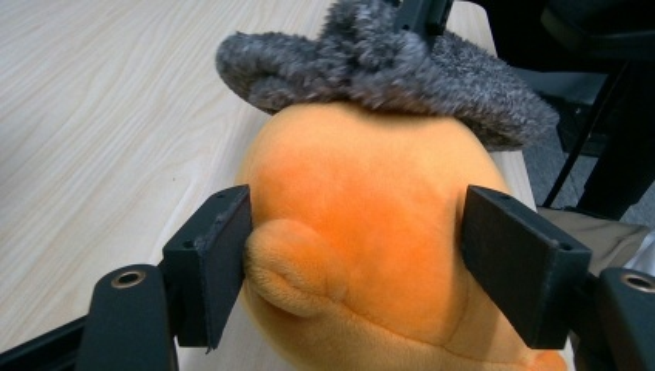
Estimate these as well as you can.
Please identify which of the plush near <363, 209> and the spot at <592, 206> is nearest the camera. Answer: the plush near <363, 209>
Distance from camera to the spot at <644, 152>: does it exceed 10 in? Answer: yes
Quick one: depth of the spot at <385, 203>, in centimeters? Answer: 9.3 cm
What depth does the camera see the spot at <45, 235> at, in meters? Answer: 0.197 m
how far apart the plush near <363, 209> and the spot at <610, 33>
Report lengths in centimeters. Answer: 29.5 cm
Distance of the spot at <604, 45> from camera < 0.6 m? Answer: yes
